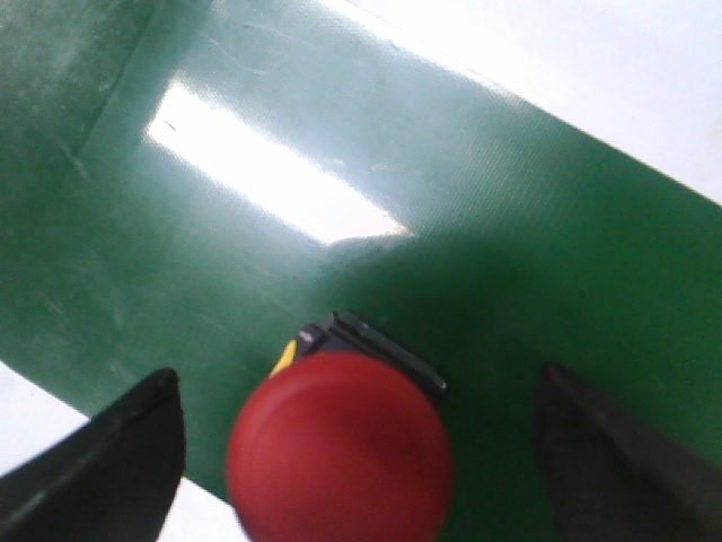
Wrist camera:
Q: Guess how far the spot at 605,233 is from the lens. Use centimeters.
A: 16.2 cm
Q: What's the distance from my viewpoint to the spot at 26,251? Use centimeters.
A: 17.1 cm
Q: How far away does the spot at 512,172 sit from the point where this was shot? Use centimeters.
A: 16.3 cm
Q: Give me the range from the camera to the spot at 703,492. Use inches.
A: 2.8 in
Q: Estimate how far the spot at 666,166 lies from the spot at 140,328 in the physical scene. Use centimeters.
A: 20.9 cm
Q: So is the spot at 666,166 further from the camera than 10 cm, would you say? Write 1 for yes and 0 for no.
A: 1
